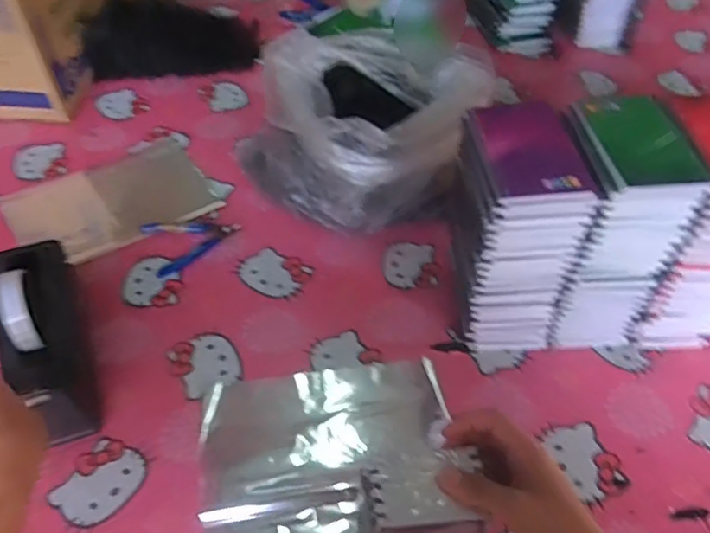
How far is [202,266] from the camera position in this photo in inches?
30.04

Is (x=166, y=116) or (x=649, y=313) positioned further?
(x=166, y=116)

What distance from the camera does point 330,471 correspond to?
0.588m

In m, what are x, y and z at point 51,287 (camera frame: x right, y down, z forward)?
(-0.325, 0.023, 0.646)

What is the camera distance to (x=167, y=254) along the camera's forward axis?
2.571 ft

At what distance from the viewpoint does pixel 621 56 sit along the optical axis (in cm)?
112.2

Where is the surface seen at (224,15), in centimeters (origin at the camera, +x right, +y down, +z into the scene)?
(-25.5, -49.1, 118.1)

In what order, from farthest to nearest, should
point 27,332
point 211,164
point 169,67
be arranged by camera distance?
1. point 169,67
2. point 211,164
3. point 27,332

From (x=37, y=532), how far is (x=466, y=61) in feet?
2.291

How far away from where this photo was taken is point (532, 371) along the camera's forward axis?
2.247ft

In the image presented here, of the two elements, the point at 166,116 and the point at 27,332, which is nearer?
the point at 27,332

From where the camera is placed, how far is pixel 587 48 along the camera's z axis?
114.8 cm

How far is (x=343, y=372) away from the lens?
2.188 ft

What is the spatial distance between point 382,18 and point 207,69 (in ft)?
1.085

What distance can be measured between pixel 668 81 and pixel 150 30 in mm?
912

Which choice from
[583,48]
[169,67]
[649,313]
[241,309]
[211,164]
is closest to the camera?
[649,313]

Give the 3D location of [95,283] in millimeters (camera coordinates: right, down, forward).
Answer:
(-321, 21, 748)

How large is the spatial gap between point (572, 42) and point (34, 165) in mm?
969

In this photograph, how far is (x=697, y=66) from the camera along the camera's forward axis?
3.848ft

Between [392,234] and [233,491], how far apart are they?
37.6cm

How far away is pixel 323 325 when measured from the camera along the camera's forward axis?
714mm

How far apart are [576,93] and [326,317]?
2.130 feet

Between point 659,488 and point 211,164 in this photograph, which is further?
point 211,164
